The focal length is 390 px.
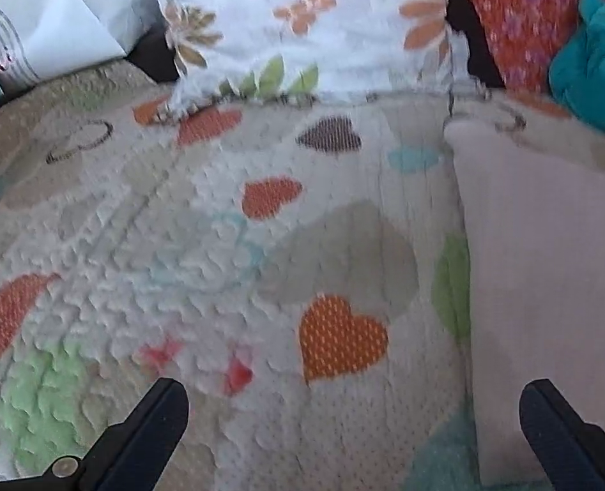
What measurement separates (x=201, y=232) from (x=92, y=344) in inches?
5.21

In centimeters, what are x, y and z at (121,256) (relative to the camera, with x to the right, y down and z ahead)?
(-15.5, 0.7, 31.1)

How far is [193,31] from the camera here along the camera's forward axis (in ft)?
1.625

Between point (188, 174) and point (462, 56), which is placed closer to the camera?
point (188, 174)

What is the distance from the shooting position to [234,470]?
171 mm

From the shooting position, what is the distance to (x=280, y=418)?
192 mm

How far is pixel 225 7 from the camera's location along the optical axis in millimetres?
475

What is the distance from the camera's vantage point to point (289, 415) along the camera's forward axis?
0.634ft

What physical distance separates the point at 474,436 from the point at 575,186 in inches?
8.29

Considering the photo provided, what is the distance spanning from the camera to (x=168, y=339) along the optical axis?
0.784 feet

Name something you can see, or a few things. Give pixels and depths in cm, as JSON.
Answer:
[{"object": "pale pink garment", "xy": [589, 299], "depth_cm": 17.5}, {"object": "heart-patterned quilt", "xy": [207, 247], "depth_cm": 31.0}]

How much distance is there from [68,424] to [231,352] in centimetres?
11.6

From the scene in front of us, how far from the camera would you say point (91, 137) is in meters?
0.489

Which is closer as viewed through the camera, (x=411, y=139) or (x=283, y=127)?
(x=411, y=139)

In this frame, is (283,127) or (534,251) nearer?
(534,251)

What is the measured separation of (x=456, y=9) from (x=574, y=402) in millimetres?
562

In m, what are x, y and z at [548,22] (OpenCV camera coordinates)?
(0.367, -0.361, 0.453)

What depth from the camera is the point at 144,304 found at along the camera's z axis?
266 millimetres
